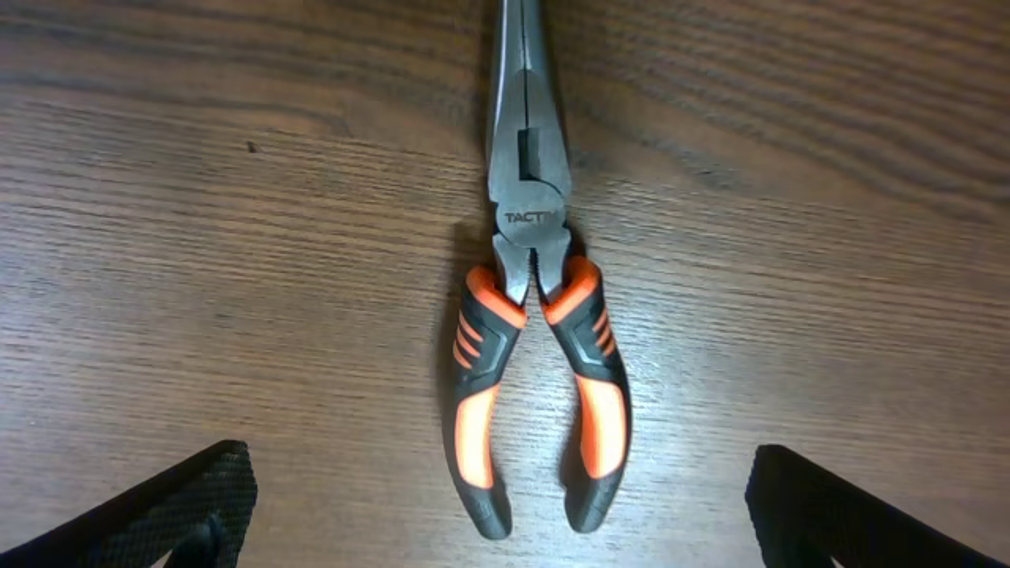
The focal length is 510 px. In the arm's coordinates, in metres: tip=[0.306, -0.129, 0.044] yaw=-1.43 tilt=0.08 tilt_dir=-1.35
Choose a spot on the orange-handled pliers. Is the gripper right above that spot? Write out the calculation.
Orange-handled pliers: pixel (527, 152)
Where the gripper would land: (488, 358)
Offset right in the image ≈ 0.009 m
Offset up in the image ≈ 0.050 m
Image right, in the arm's axes = (cos(yaw), sin(yaw)) = (cos(-1.43), sin(-1.43)) = (0.140, -0.990)
Image up, in the arm's axes = (-sin(yaw), cos(yaw)) = (0.990, 0.140)
Move = offset right · image right + offset up · image up = 0.009 · (0.140, -0.990) + 0.050 · (0.990, 0.140) = (0.051, -0.002) m
New position = tip + move = (0.306, -0.129) + (0.051, -0.002) = (0.357, -0.131) m
Length of the move = √(0.051² + (-0.002)²) = 0.051 m
Lined up (within 0.02 m)? 0.051 ≥ 0.02, so no
